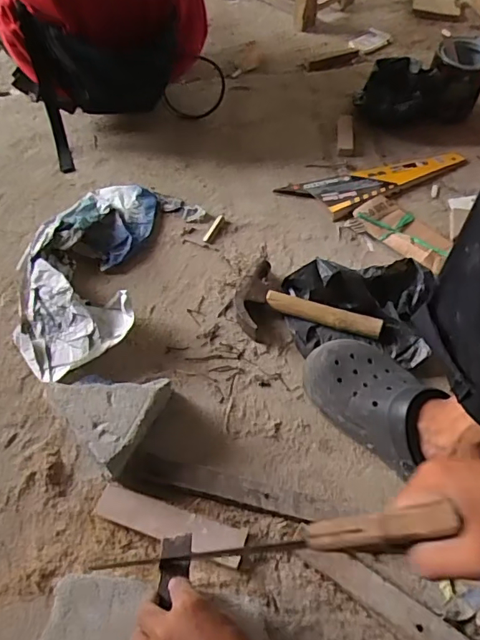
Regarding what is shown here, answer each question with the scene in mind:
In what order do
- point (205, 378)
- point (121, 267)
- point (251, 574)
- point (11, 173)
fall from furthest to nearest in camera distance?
1. point (11, 173)
2. point (121, 267)
3. point (205, 378)
4. point (251, 574)

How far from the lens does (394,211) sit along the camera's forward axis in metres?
0.848

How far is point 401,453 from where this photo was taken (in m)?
0.582

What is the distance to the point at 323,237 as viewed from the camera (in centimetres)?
83.2

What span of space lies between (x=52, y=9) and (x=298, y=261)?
1.776 feet

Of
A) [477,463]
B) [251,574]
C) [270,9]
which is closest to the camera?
[477,463]

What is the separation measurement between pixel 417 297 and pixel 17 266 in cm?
59.7

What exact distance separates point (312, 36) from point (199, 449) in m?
1.098

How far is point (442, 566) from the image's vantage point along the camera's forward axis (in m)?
0.321

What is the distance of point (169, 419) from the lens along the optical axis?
26.18 inches

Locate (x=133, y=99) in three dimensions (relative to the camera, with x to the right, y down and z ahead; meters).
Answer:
(-0.192, -0.395, 0.873)

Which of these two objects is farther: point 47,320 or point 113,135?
point 113,135

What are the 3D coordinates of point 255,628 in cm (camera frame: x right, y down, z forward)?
(1.5, 29.4, 49.6)

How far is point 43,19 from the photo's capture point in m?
0.746

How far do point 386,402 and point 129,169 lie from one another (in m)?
0.606

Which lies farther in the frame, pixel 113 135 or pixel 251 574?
pixel 113 135

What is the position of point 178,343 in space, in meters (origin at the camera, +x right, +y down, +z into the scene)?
(-0.089, 0.033, 0.725)

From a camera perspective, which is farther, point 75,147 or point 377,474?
point 75,147

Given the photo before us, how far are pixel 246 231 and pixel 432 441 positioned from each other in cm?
44.7

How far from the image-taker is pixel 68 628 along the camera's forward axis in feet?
1.616

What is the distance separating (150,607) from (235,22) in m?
1.301

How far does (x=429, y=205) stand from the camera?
881 mm

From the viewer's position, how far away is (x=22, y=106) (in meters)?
1.008
